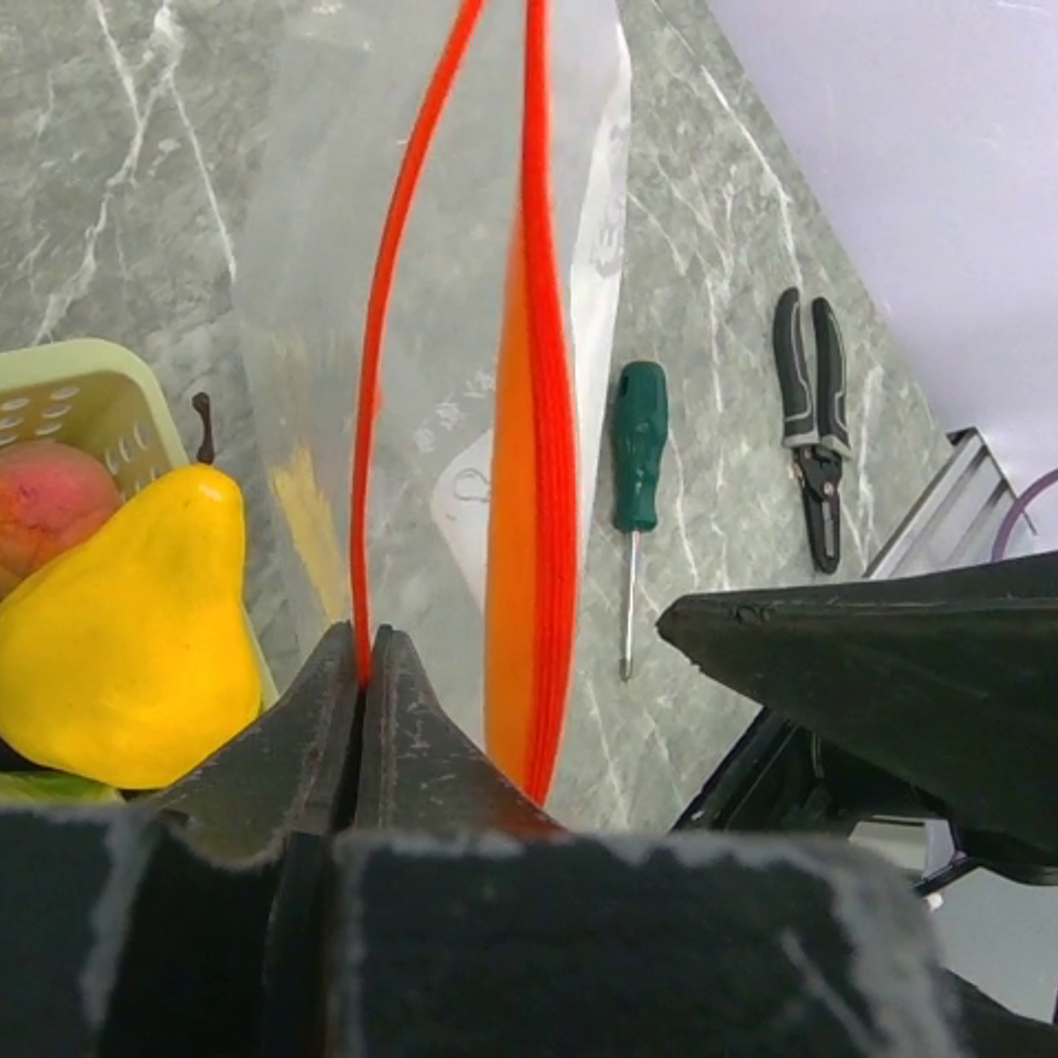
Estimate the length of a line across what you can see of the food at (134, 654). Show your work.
Actual size ≈ 7.1 cm
Edges: (17, 746), (241, 571)
Size in pixels = √((241 − 17)² + (746 − 571)²) = 284 px
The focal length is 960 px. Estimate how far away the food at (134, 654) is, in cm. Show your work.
Distance from the camera = focal length × actual size ÷ size in pixels = 960 × 7.1 ÷ 284 = 24.0 cm
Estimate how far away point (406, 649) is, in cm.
12.9
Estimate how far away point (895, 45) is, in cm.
56.1
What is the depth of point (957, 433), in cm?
66.7
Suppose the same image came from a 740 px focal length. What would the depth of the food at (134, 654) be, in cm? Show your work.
Distance from the camera = focal length × actual size ÷ size in pixels = 740 × 7.1 ÷ 284 = 18.5 cm
